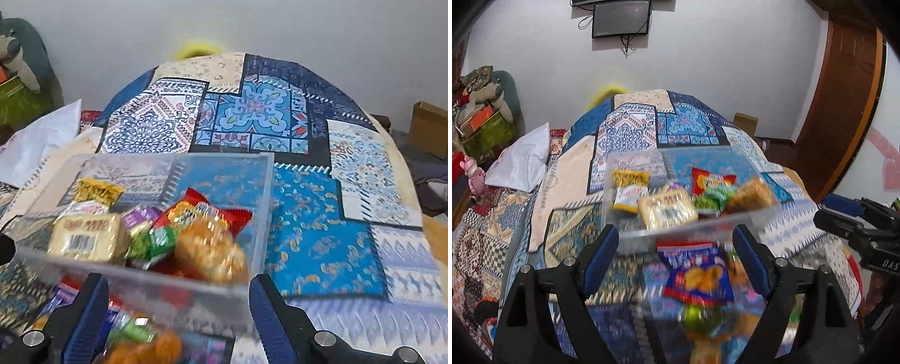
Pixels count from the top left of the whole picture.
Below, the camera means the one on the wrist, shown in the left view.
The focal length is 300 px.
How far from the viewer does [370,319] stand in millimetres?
218

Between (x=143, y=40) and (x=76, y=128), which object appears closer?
(x=76, y=128)

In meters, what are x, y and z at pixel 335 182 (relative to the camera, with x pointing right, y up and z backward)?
(0.150, 0.001, -0.380)

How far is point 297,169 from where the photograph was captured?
446 mm

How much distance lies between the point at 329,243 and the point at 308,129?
25.0 centimetres

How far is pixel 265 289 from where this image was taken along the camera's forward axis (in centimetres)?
10.1

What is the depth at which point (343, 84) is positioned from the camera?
128.2 cm

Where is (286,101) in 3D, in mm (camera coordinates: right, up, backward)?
(119, 149, -534)

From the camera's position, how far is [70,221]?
26.9 centimetres

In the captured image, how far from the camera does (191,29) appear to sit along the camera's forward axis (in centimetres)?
125.6

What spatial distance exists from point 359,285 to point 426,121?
3.579 ft

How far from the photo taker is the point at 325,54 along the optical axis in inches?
47.80

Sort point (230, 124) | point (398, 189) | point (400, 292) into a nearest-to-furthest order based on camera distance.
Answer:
point (400, 292)
point (398, 189)
point (230, 124)

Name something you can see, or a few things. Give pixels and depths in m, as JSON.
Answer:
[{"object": "bed", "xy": [322, 225], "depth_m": 0.323}]

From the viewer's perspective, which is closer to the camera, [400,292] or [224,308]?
[224,308]

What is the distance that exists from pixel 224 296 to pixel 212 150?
12.66 inches

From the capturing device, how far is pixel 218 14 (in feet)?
3.919

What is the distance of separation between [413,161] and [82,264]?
1.252 metres
